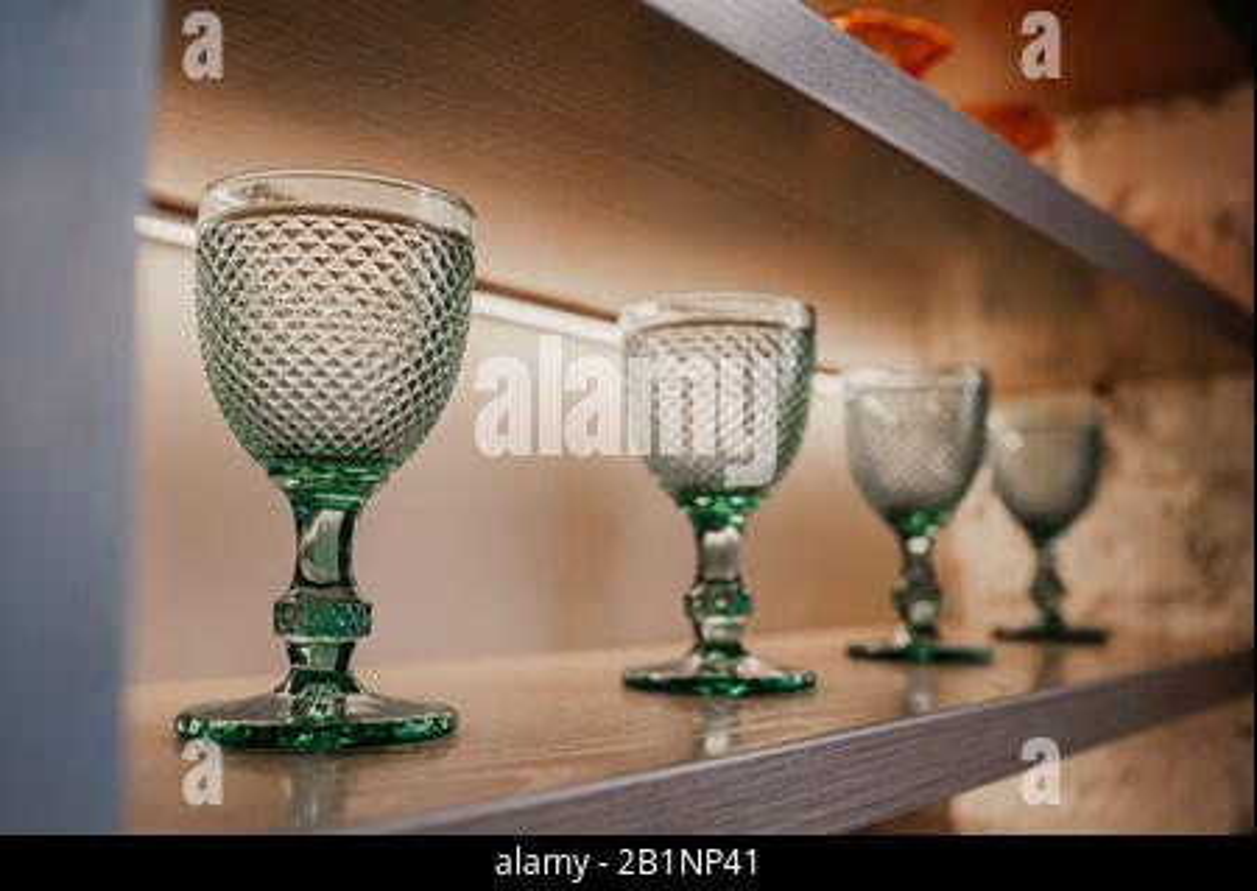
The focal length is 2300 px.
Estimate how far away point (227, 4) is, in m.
0.71
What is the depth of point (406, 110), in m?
0.81
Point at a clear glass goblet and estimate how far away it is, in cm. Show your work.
Position in the image: (328, 406)
Opposite edges: (317, 747), (339, 177)
Size in the image = sqrt((339 - 317)**2 + (747 - 177)**2) = 570 px
Actual size ~ 17.7 cm
Depth = focal length * actual size / size in the image = 2300 * 17.7 / 570 = 71.4 cm
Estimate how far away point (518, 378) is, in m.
1.12
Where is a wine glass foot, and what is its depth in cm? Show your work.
Position in the image: (317, 722)
Opposite edges: (177, 722), (456, 719)
Size in the image = sqrt((456 - 177)**2 + (722 - 719)**2) = 279 px
Actual size ~ 8.6 cm
Depth = focal length * actual size / size in the image = 2300 * 8.6 / 279 = 70.9 cm
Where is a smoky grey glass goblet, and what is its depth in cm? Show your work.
Position in the image: (719, 456)
Opposite edges: (719, 294), (719, 694)
Size in the image = 694 - 294 = 400 px
Actual size ~ 15.6 cm
Depth = focal length * actual size / size in the image = 2300 * 15.6 / 400 = 89.7 cm
